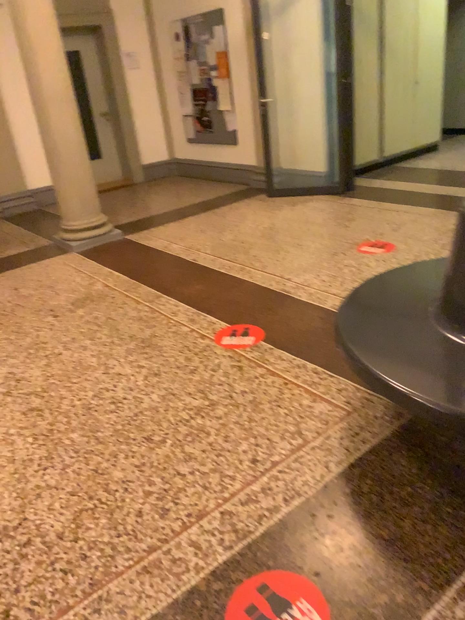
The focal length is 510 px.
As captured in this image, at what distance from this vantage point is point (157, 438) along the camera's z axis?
223cm

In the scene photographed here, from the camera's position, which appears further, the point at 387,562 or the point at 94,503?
the point at 94,503

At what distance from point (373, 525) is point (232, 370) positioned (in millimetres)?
1156

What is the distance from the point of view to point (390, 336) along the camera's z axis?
6.37 ft

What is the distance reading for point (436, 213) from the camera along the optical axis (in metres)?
4.81

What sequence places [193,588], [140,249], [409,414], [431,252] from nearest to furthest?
[193,588], [409,414], [431,252], [140,249]

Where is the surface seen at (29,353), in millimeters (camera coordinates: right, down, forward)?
(-1218, 303, 3100)

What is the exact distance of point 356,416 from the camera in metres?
2.21

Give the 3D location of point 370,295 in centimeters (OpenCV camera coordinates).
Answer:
(62, -3, 228)

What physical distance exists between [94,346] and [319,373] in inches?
54.3

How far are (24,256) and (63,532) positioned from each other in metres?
3.65

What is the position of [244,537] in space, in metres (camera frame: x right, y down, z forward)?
(0.04, 0.78, 1.71)

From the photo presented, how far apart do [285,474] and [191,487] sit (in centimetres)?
36

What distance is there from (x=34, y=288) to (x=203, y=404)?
91.9 inches

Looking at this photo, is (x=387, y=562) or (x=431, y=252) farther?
(x=431, y=252)

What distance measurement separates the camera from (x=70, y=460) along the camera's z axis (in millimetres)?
2156

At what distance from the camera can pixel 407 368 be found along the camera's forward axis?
1740 mm

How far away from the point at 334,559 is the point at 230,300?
6.87ft

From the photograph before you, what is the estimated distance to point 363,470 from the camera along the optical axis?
1.93 m

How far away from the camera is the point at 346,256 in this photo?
4016 mm

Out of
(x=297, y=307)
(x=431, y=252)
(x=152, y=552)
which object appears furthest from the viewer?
(x=431, y=252)

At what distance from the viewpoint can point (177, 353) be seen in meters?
2.92

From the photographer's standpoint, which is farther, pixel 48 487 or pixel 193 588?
pixel 48 487
